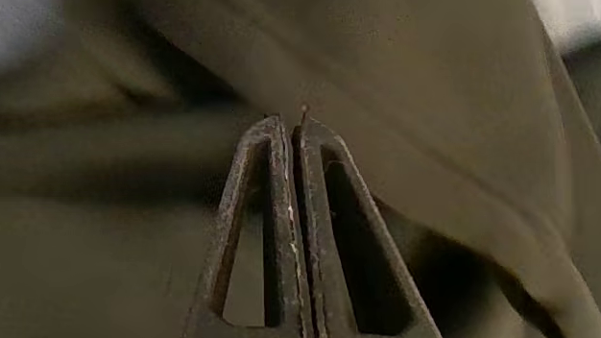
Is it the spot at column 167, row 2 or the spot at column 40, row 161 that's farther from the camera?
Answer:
The spot at column 167, row 2.
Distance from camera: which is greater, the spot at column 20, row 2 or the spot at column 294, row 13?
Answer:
The spot at column 294, row 13.
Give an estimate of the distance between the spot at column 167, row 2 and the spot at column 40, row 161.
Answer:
~0.074 metres.
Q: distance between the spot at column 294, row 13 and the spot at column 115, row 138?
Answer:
~0.087 metres.
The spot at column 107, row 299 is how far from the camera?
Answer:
~0.186 metres.
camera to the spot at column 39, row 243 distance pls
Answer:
~0.181 metres.
